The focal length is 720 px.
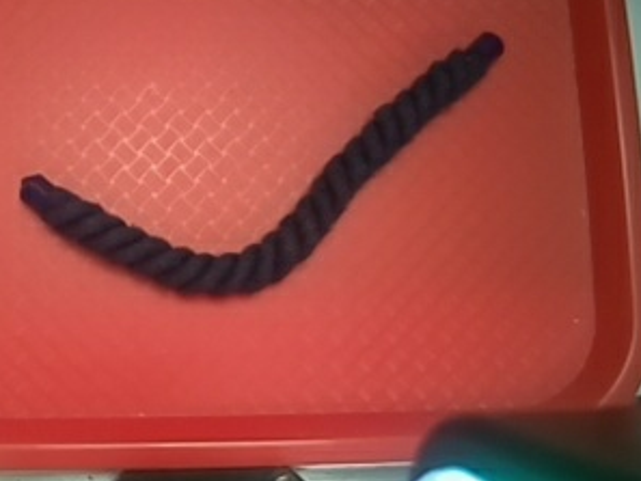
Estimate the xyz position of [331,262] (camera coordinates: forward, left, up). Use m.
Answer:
(0.305, -0.005, -0.009)

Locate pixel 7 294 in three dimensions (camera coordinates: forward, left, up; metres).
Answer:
(0.270, 0.124, -0.021)

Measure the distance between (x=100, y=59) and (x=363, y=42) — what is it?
11.4 centimetres

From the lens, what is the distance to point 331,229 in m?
0.299

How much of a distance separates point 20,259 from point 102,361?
5.3 centimetres

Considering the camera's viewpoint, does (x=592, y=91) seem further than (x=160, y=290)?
Yes

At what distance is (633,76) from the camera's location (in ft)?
1.102

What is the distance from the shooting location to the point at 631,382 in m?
0.314

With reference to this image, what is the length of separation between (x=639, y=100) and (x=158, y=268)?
0.763 ft

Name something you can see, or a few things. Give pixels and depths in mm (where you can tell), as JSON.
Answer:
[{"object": "tray", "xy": [143, 391], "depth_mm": 279}, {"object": "rope", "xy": [279, 255]}]

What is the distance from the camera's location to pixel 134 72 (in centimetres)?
29.5

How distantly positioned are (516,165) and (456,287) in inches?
2.40

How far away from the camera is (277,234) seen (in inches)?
11.47

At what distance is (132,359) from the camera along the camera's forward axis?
0.279 metres

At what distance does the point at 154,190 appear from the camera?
0.290m

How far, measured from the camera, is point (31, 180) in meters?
0.269
